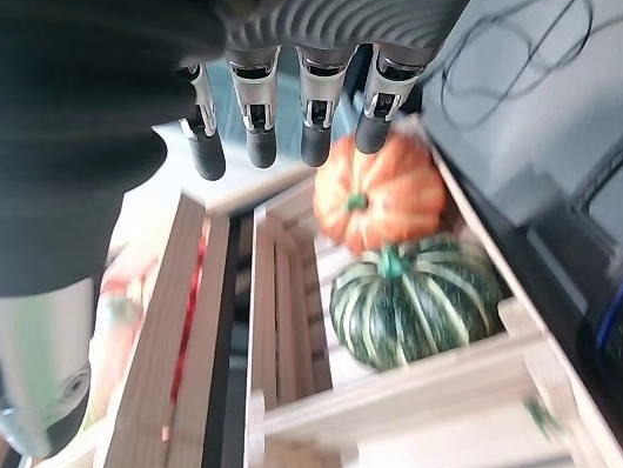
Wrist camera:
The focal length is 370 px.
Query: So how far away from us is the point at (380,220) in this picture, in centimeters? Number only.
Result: 60.2
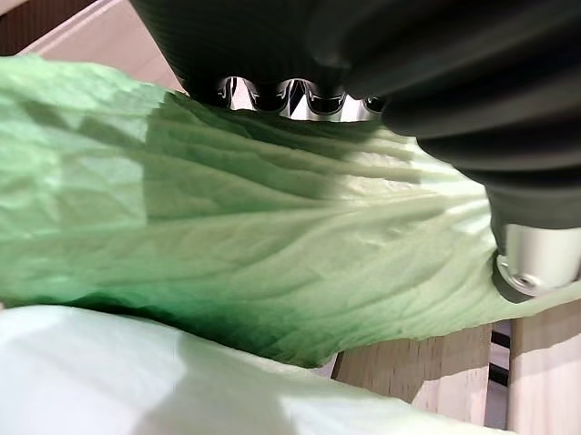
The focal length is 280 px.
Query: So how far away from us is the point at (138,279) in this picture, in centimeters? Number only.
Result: 9.1
